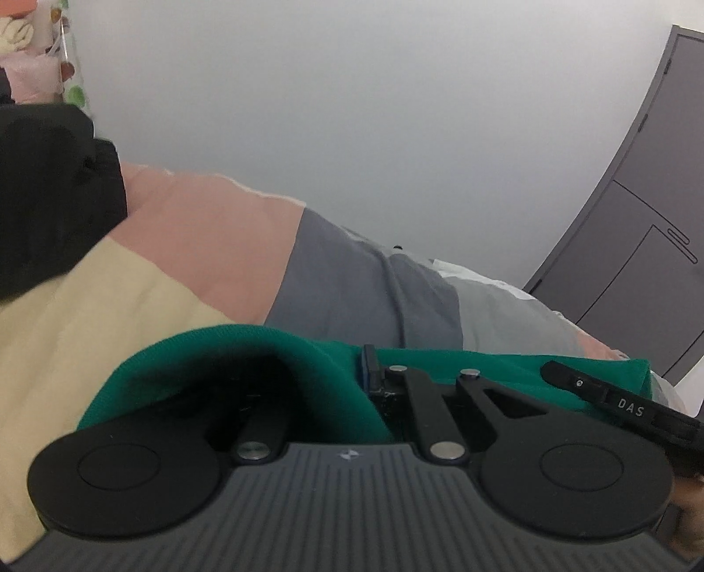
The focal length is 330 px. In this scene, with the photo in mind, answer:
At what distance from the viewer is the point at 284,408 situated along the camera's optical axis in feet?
0.254

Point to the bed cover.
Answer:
(198,247)

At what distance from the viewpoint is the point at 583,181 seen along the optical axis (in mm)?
1335

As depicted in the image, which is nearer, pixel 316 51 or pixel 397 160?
pixel 316 51

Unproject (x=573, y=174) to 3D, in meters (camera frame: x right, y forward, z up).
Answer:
(1.099, 1.313, 0.526)

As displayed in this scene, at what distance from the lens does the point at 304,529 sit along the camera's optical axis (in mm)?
41

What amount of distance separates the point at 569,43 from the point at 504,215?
0.917 metres

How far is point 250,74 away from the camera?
1006 millimetres

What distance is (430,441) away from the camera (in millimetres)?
64

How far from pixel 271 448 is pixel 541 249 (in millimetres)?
1857

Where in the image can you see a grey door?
(638, 247)

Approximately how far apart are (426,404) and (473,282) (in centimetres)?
26.9

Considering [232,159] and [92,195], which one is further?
[232,159]

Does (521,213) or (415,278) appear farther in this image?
(521,213)

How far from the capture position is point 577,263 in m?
1.427

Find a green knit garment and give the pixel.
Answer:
(211, 352)

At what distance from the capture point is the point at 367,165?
4.178ft

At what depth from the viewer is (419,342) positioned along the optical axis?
239 mm

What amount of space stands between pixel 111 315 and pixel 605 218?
1842 millimetres

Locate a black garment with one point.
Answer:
(49,194)

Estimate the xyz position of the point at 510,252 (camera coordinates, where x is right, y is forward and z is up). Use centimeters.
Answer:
(82.4, 158.6, 14.5)
